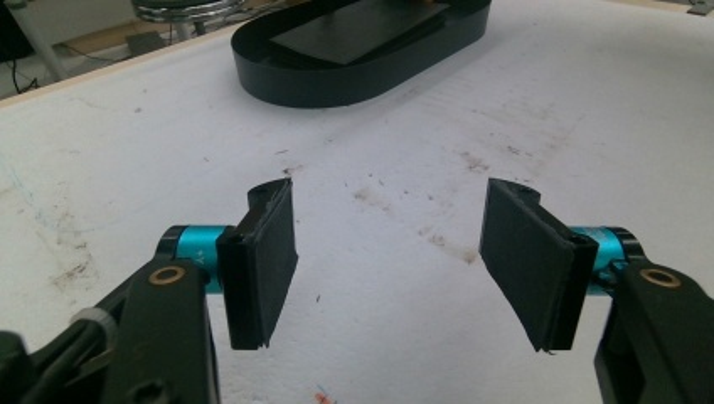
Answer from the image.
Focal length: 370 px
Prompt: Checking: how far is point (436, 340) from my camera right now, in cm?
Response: 14.7

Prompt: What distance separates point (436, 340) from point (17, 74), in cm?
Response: 232.8

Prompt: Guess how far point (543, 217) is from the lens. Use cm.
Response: 8.4

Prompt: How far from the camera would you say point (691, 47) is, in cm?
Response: 34.7

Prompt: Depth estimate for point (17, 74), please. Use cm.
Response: 169.4

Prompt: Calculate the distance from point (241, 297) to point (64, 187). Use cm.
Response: 21.5

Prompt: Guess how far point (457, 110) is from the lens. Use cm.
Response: 27.4

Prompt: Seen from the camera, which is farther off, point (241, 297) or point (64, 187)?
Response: point (64, 187)

